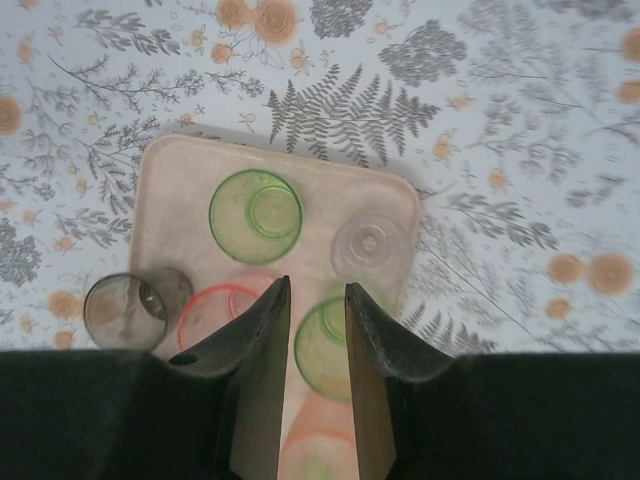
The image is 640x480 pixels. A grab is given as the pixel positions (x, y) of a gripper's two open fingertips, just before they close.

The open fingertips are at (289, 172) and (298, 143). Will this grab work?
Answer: Yes

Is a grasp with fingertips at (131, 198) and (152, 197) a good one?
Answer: Yes

